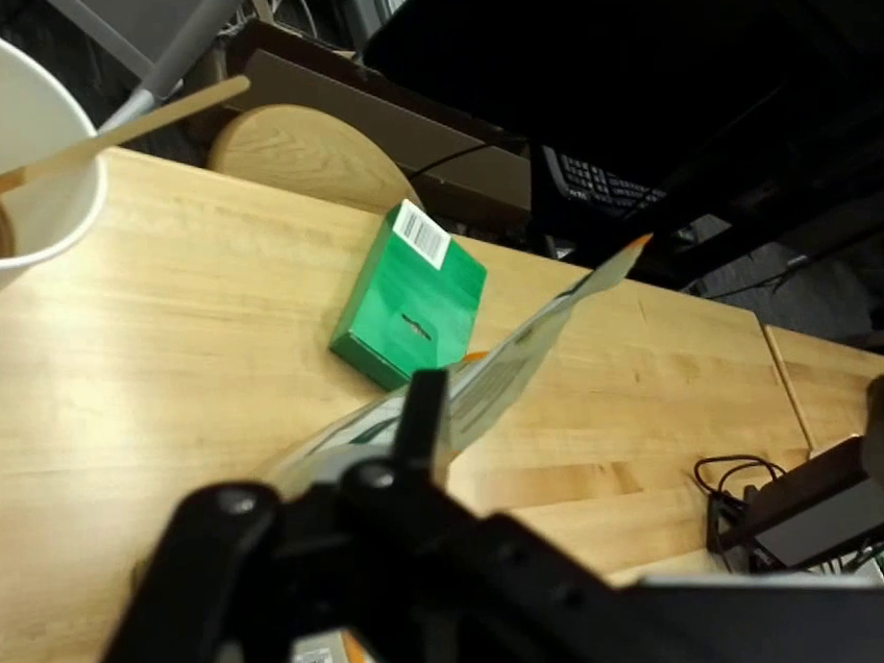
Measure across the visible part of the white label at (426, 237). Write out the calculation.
Actual size ≈ 4.1 cm
Edges: (399, 213), (445, 254)
Size in the image = √((445 − 399)² + (254 − 213)²) = 62 px
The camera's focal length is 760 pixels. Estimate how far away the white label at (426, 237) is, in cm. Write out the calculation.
Distance from the camera = focal length × actual size / size in the image = 760 × 4.1 / 62 = 50.3 cm
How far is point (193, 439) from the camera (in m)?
0.360
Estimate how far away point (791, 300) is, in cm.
383.9
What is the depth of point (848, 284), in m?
4.789
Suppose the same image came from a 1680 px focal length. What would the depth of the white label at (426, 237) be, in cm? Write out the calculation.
Distance from the camera = focal length × actual size / size in the image = 1680 × 4.1 / 62 = 111.1 cm
